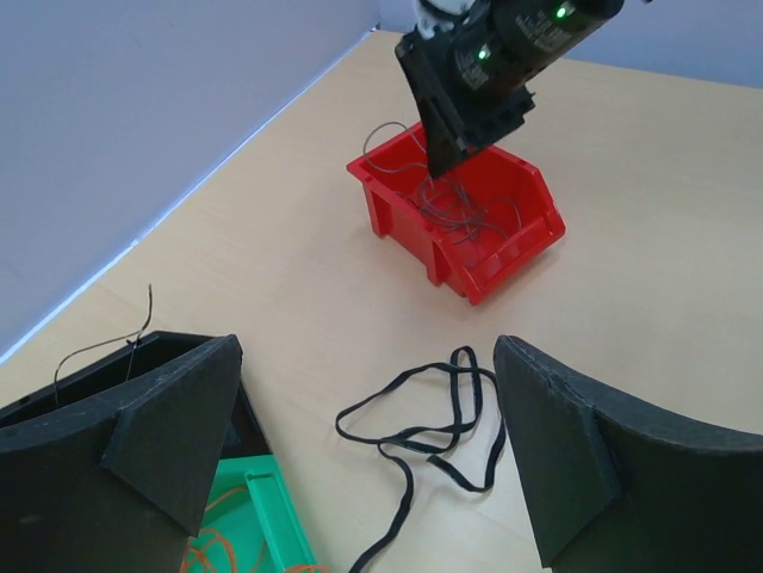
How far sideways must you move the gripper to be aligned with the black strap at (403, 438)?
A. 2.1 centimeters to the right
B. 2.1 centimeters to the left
A.

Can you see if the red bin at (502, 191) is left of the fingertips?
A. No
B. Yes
A.

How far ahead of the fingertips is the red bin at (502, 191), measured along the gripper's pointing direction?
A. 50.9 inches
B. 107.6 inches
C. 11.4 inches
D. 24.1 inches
C.

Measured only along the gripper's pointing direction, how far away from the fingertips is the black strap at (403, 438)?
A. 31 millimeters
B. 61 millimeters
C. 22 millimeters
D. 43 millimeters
B.

